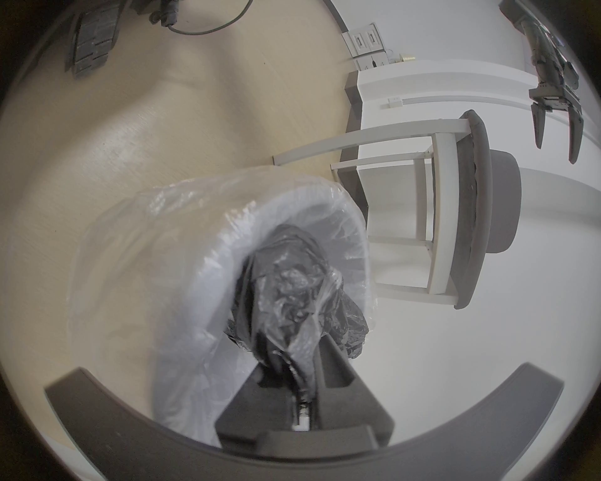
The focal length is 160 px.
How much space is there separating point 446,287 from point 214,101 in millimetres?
593

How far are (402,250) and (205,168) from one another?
32.52 inches

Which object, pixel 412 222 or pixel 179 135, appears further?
pixel 412 222

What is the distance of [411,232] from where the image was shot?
698 millimetres

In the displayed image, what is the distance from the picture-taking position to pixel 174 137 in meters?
0.186

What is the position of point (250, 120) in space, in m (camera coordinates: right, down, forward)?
(-0.113, -0.273, 0.306)

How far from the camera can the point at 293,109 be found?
17.09 inches

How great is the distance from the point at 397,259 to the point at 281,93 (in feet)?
2.661

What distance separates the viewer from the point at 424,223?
53.7cm

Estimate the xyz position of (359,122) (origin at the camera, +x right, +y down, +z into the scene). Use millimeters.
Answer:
(370, -738, 842)

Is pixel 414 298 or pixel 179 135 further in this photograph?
pixel 414 298

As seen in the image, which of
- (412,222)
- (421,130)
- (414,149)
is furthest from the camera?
(412,222)

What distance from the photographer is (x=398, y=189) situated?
27.24 inches

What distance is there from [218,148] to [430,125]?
374mm

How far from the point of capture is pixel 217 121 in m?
0.242

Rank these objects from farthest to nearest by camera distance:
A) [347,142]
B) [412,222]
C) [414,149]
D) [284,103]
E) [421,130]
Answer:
1. [412,222]
2. [414,149]
3. [284,103]
4. [347,142]
5. [421,130]

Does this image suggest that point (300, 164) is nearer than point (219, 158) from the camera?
No

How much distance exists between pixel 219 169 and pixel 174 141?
0.092 m

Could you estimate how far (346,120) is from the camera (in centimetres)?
88.6

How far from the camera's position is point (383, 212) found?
0.823 m

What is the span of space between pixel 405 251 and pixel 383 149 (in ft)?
1.632

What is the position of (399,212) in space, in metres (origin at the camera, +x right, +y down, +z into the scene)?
(0.525, -0.150, 0.774)

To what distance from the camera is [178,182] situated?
205mm
